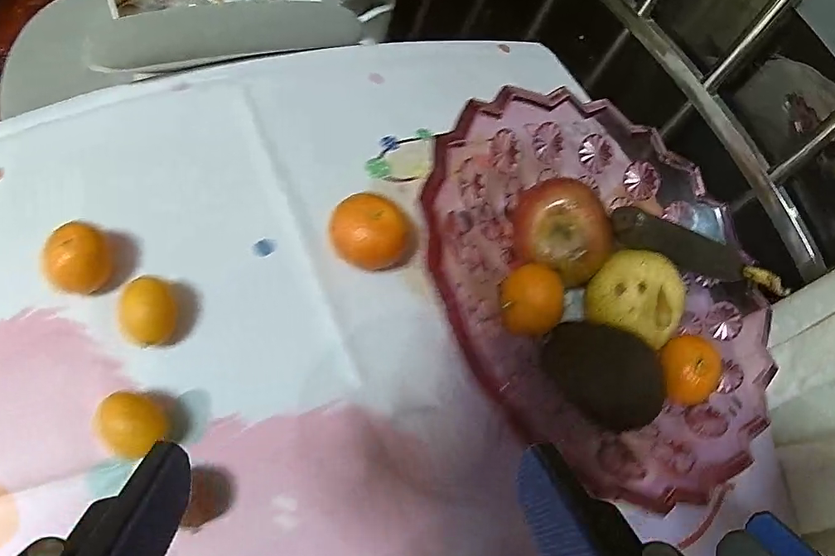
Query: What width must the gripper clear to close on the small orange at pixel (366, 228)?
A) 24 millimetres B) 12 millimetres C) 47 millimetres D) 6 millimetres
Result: C)
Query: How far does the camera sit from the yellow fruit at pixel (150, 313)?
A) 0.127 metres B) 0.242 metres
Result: B)
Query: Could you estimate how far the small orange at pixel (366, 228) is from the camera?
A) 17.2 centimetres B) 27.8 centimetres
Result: B)
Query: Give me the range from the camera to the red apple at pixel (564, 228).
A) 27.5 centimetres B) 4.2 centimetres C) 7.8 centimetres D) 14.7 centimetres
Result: A)
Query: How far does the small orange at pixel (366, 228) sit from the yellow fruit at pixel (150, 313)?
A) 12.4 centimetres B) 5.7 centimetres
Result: A)
